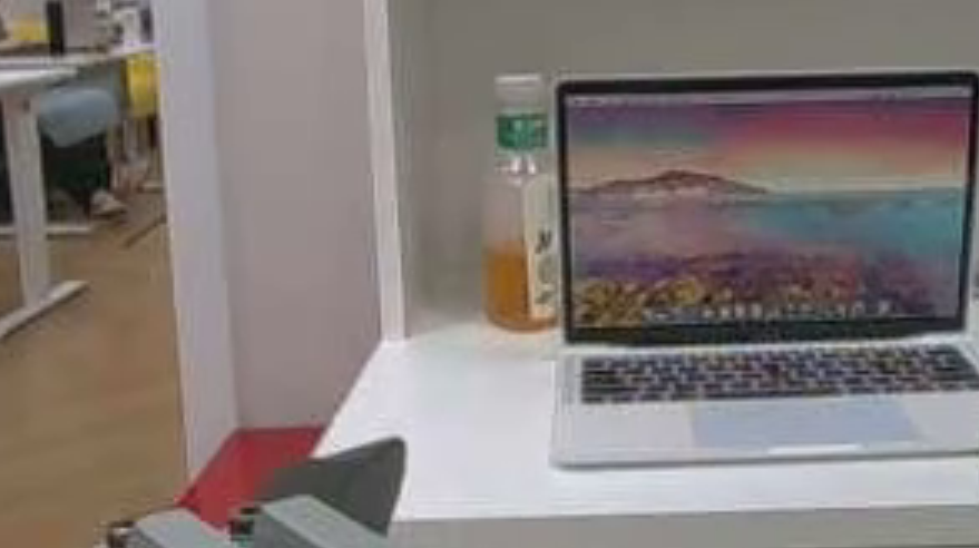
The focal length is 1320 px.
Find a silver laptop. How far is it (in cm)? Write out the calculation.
Pixel: (766, 228)
Endpoints: (565, 274), (965, 264)
Span in the image = √((965 - 565)² + (274 - 264)²) = 400 px
Physical span ≈ 29.2 cm
Depth = focal length · physical span / span in the image = 1320 · 29.2 / 400 = 96.4 cm
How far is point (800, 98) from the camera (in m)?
0.773
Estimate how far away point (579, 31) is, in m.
1.246
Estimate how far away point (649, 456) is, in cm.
77.9
